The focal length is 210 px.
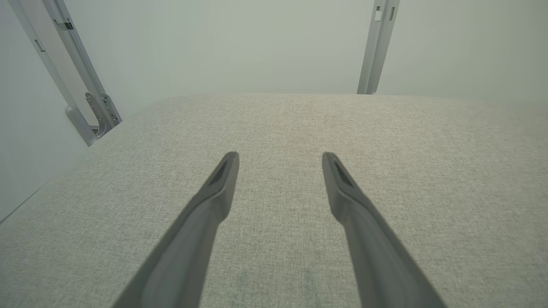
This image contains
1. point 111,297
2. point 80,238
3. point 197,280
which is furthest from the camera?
point 80,238

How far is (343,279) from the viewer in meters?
0.15

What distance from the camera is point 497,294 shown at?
5.39 inches

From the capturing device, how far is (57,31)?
0.66m

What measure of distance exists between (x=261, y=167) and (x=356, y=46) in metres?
0.58

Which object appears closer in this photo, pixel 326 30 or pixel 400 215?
pixel 400 215

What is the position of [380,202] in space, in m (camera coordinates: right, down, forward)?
(0.100, 0.056, 0.198)

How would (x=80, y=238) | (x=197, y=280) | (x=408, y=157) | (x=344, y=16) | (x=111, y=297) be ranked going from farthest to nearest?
(x=344, y=16)
(x=408, y=157)
(x=80, y=238)
(x=111, y=297)
(x=197, y=280)

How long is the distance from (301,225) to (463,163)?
205 millimetres

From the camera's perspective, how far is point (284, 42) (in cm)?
64.9

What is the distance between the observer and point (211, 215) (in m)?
0.08

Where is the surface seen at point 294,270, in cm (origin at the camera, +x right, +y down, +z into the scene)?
(1.4, 9.7, 15.7)

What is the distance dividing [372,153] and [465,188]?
0.10 meters

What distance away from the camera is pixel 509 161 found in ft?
0.77

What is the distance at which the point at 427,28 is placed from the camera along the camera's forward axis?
599 millimetres

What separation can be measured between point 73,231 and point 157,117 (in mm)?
226

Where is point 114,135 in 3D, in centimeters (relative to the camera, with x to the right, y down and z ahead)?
(-26.4, -1.4, 33.3)

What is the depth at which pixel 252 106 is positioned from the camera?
1.242ft

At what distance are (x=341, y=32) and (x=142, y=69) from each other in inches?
26.98

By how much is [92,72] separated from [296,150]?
2.973 feet

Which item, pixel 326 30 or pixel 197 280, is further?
pixel 326 30

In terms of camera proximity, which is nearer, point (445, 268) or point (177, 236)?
point (177, 236)

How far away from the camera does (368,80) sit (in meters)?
0.71
